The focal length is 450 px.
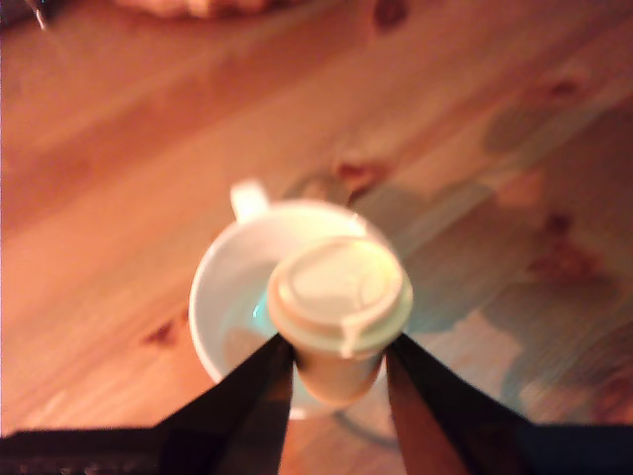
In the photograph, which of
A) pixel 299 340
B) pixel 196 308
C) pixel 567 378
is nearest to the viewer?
pixel 299 340

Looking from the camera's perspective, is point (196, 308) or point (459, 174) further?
point (459, 174)

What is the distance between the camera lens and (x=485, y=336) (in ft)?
0.80

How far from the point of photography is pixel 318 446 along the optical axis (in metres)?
0.22

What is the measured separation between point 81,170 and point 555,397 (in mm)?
295

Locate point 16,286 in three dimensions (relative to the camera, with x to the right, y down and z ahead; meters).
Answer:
(-0.162, 0.026, 0.245)

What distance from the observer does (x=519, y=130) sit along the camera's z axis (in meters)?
0.30

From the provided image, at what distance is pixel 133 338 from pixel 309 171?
139 millimetres

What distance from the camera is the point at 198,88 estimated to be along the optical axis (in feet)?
0.99

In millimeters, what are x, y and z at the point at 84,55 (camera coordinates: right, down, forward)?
(-158, -125, 309)

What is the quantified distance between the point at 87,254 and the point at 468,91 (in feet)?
0.86

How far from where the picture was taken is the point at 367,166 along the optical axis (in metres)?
0.28

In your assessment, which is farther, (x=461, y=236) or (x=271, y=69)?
(x=271, y=69)

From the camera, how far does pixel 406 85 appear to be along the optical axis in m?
0.31

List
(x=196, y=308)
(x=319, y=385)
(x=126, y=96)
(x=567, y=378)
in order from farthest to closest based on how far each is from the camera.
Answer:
(x=126, y=96)
(x=567, y=378)
(x=196, y=308)
(x=319, y=385)

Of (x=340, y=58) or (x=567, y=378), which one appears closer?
(x=567, y=378)

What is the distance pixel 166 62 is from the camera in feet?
1.02

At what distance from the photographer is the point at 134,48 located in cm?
31.3

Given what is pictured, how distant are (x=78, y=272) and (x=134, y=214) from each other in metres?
0.04

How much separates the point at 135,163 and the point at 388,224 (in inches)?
6.24

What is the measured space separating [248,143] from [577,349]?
0.732 feet

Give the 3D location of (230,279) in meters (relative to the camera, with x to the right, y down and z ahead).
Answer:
(-0.036, 0.018, 0.194)

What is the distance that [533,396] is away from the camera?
232 mm
